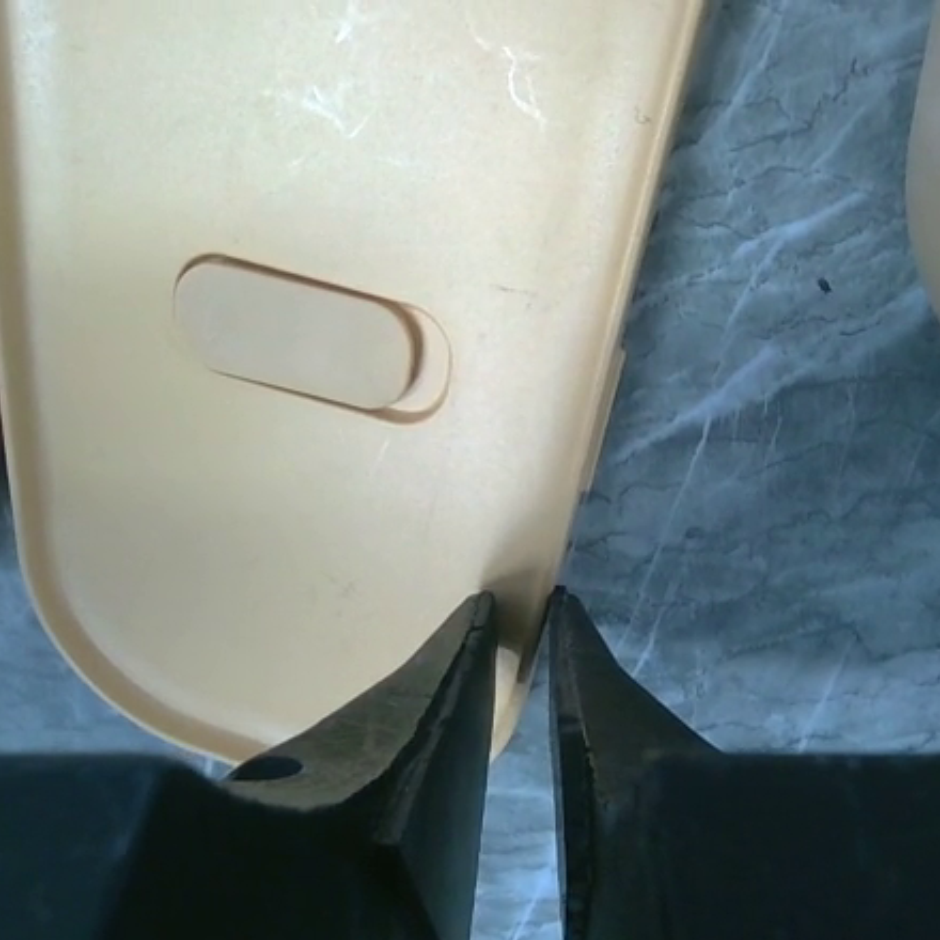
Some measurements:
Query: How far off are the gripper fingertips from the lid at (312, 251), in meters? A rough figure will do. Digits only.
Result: 0.07
